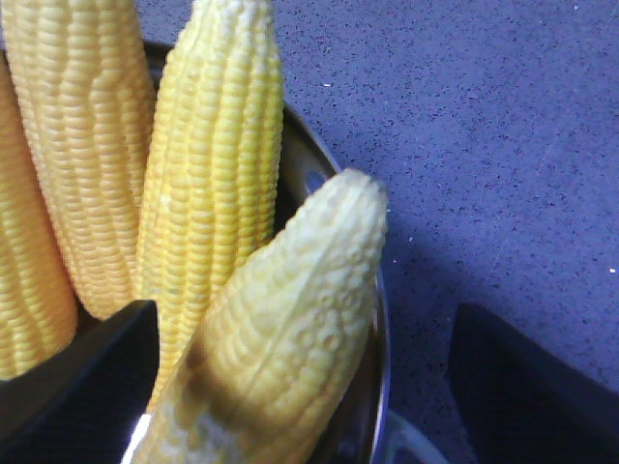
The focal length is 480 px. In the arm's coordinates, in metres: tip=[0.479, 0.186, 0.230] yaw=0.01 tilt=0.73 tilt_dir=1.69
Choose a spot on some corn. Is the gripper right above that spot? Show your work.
Corn: pixel (214, 161)
Where the gripper would land: (312, 336)
Offset right in the image ≈ -0.034 m
Offset up in the image ≈ 0.057 m
Image right, in the arm's axes = (cos(yaw), sin(yaw)) = (cos(0.01), sin(0.01)) = (1.000, 0.010)
Image up, in the arm's axes = (-sin(yaw), cos(yaw)) = (-0.010, 1.000)
Move = offset right × image right + offset up × image up = -0.034 × (1.000, 0.010) + 0.057 × (-0.010, 1.000) = (-0.035, 0.057) m
Goal = tip + move = (0.479, 0.186) + (-0.035, 0.057) = (0.444, 0.243) m
Distance to move = √((-0.035)² + 0.057²) = 0.067 m
Lined up (within 0.02 m)? 0.067 ≥ 0.02, so no
